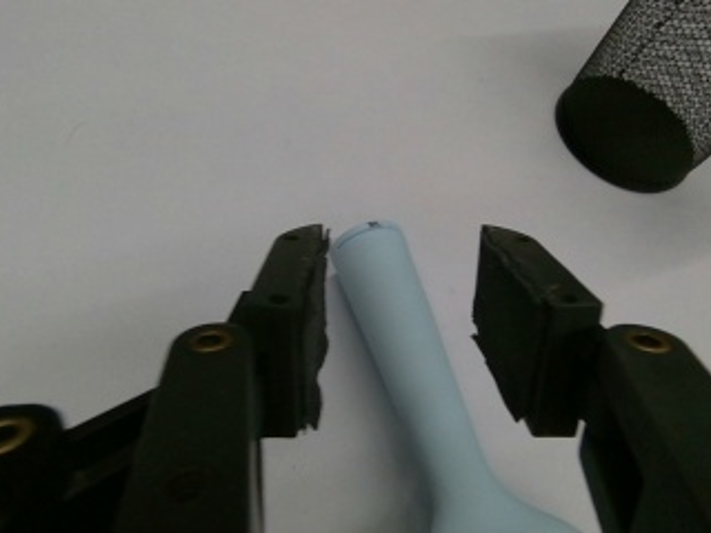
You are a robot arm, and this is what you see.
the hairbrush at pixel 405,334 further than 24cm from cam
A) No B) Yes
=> A
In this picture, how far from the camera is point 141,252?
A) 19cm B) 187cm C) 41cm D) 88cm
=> A
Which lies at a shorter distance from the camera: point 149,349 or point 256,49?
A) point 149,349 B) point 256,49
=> A
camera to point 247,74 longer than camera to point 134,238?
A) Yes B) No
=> A
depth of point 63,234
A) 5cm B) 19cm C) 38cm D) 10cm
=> B
